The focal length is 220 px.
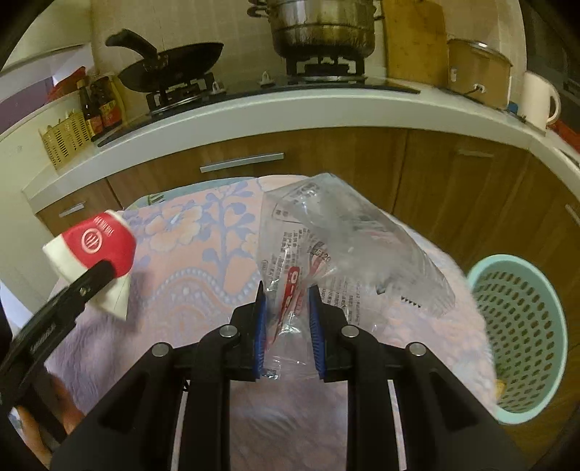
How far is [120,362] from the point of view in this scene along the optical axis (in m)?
0.14

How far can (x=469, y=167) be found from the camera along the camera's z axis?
37.4cm

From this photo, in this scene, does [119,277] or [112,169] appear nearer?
[119,277]

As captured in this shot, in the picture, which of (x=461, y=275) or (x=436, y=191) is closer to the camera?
(x=461, y=275)

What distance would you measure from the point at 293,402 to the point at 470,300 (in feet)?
0.60

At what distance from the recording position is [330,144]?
13.56 inches

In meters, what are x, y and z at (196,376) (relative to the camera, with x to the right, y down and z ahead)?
(-0.028, 0.043, 0.053)

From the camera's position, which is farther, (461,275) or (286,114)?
(286,114)

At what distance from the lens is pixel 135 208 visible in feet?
0.98

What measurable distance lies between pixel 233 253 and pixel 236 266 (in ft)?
0.06

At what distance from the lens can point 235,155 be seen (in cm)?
34.6

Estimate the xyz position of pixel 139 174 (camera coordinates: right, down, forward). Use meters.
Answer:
(-0.281, -0.115, 0.342)

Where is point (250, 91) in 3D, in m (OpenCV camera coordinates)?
(-0.070, -0.263, 0.340)

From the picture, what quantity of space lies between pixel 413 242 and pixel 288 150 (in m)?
0.26

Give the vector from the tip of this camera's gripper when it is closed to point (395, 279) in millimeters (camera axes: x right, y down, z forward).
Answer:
(73, -6, 11)

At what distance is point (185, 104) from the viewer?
1.375ft

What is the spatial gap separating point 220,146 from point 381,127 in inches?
10.61

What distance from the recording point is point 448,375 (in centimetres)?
4.8

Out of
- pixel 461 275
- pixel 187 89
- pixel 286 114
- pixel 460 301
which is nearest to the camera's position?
pixel 460 301

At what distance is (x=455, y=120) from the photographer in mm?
290

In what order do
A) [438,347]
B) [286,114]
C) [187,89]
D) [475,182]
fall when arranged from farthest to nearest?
[187,89]
[475,182]
[286,114]
[438,347]

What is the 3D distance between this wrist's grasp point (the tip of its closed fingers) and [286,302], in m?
0.004

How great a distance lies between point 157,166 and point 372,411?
426 millimetres

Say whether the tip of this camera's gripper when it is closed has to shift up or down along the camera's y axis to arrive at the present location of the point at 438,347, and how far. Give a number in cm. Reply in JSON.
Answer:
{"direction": "down", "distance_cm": 5.4}

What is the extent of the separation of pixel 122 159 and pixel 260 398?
1.380 feet

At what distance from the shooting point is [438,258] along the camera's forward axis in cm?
19.2

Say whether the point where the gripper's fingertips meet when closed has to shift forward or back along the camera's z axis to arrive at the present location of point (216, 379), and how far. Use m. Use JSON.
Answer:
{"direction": "back", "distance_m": 0.075}
